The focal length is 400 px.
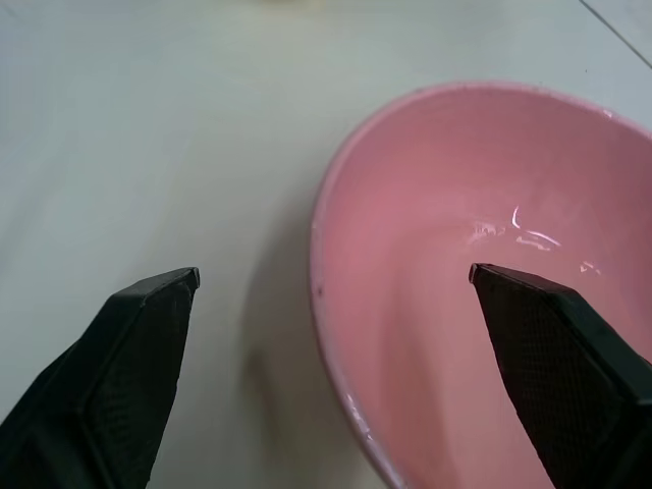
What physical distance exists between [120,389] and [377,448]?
45 mm

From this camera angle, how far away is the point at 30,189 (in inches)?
5.35

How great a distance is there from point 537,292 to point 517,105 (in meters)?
0.076

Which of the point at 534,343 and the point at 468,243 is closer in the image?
the point at 534,343

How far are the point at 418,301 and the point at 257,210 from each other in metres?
0.064

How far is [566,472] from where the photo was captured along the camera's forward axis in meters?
0.066

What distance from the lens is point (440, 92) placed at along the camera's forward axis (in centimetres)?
11.4

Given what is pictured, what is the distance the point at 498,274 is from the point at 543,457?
0.038 meters

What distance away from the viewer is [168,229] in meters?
0.137

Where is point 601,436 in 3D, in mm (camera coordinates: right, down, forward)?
(42, 29, 59)

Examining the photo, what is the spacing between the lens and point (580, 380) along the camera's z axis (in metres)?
0.063

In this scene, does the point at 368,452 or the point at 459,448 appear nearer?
the point at 368,452

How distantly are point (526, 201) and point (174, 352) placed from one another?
5.28 inches

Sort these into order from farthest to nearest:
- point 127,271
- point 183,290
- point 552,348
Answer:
point 127,271, point 183,290, point 552,348

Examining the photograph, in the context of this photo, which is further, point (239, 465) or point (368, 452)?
point (239, 465)

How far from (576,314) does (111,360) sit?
76mm

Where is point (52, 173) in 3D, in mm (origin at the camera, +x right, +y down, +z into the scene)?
(-94, -24, 140)

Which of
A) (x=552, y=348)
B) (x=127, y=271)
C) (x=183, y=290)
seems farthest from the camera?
(x=127, y=271)

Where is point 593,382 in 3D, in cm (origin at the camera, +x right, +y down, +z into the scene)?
(4.2, 2.1, 6.1)

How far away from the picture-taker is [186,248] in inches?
5.31

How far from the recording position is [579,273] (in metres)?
0.152

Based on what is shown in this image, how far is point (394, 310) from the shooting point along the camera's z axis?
0.129 m

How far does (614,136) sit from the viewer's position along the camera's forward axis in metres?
0.129
